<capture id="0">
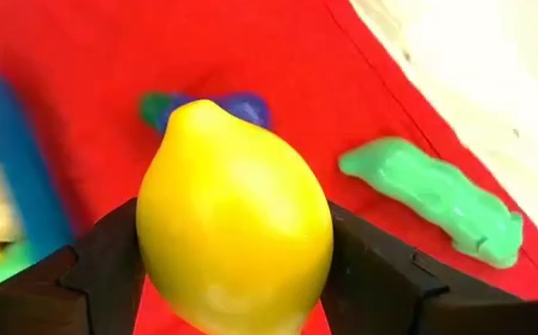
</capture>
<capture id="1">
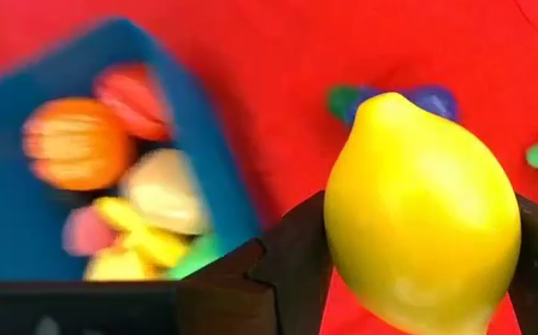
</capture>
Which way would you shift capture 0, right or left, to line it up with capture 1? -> Right.
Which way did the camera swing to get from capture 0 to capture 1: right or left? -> Left.
